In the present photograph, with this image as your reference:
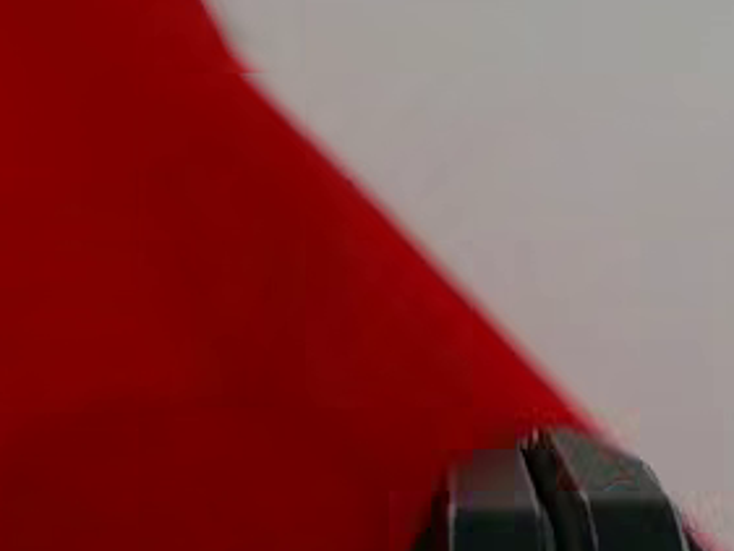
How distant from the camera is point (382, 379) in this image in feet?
0.346

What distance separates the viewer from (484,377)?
0.351 feet

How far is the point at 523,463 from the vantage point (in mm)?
83

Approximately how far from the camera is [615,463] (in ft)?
0.251
